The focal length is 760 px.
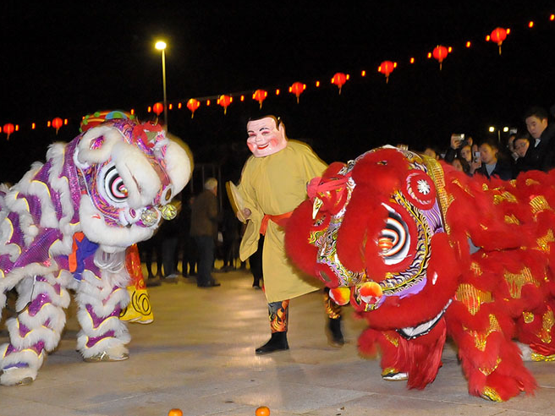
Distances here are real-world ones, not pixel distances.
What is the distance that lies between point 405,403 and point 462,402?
29 cm

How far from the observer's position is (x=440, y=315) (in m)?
4.04

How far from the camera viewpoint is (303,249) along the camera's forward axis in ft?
12.8

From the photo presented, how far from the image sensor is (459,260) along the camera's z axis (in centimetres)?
382

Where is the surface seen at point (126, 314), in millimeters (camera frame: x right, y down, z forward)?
(-1491, 1047, 7406)

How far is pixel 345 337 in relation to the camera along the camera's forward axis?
6495mm

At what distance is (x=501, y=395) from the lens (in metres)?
3.93

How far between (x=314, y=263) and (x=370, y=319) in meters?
0.39

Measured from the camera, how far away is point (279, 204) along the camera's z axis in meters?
5.76

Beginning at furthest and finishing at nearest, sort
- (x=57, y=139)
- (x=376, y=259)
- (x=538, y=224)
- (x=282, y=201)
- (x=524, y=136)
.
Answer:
(x=57, y=139), (x=524, y=136), (x=282, y=201), (x=538, y=224), (x=376, y=259)

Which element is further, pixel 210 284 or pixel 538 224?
pixel 210 284

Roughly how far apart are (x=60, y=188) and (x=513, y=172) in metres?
4.22

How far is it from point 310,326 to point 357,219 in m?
3.88

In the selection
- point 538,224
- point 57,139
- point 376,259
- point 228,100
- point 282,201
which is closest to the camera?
point 376,259

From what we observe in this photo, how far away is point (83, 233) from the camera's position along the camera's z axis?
5142 millimetres

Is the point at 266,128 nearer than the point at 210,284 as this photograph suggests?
Yes

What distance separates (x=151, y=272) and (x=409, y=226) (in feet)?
39.1

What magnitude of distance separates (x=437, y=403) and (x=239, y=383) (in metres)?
1.33

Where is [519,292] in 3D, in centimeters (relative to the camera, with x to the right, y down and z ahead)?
(133, 47, 426)

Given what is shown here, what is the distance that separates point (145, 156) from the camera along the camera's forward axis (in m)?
5.08

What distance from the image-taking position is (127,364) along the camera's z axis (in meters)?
5.59

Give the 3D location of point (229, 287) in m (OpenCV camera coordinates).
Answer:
(-0.75, 1.23, 11.74)
